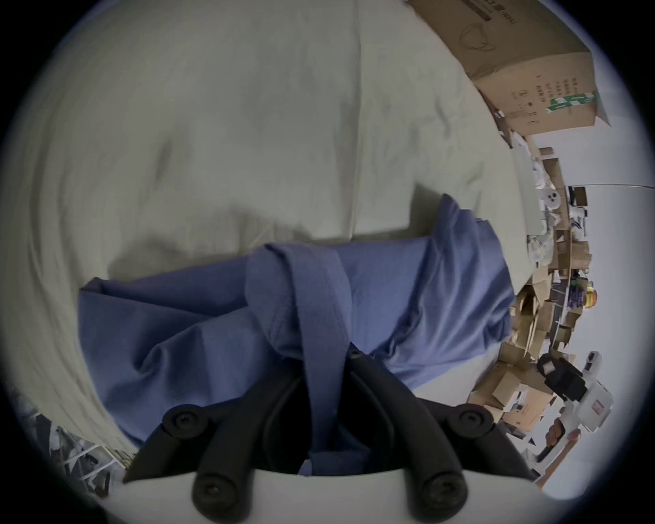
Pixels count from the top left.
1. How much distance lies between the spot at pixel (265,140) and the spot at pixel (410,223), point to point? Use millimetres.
The Euclidean distance from the spot at pixel (265,140) to the spot at pixel (410,223) measures 130 mm.
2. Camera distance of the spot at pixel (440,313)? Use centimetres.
Seen from the camera, the spot at pixel (440,313) lies at a depth of 13.7 cm.
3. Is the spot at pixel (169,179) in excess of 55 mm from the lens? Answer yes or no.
yes
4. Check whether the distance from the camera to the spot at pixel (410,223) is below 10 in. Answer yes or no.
yes
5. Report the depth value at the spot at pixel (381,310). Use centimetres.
The estimated depth of the spot at pixel (381,310) from the camera is 12.7 cm.
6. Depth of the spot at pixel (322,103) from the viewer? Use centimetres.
The spot at pixel (322,103) appears at a camera distance of 11.7 cm.
